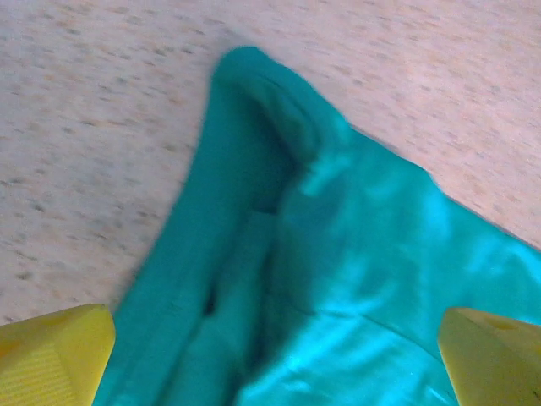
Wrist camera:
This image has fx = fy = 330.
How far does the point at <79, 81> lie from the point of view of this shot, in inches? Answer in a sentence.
The point at <79, 81> appears at a camera distance of 5.2 in.

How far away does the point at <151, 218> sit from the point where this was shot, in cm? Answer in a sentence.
Looking through the camera, the point at <151, 218> is about 13.9 cm away.

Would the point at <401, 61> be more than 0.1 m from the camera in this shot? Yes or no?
yes

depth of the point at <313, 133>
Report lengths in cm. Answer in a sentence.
The range from the camera to the point at <313, 133> is 12.8 cm.

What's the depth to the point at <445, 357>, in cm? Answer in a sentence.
In camera coordinates, the point at <445, 357> has a depth of 9.1 cm.

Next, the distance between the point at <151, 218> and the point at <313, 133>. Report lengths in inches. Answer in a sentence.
The point at <313, 133> lies at a distance from the point at <151, 218> of about 3.0 in.

